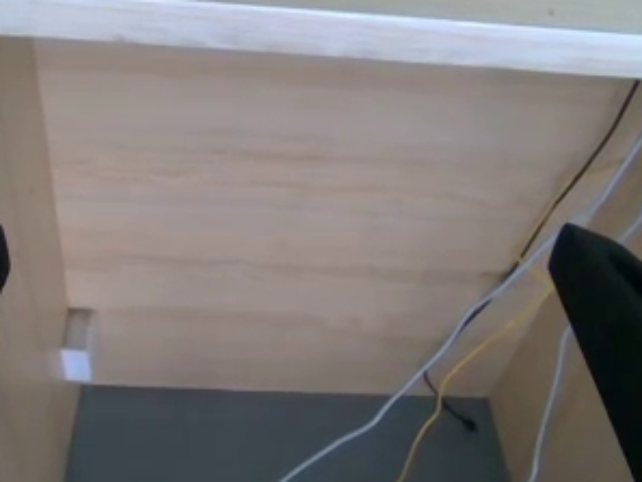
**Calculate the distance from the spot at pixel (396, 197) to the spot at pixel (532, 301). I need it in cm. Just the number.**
31.7

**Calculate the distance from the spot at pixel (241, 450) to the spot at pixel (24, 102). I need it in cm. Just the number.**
68.3

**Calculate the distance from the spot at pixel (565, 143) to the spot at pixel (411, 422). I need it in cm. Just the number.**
55.8

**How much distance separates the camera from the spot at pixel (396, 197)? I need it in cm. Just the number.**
99.5

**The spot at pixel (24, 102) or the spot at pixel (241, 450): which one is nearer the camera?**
spot at pixel (24, 102)

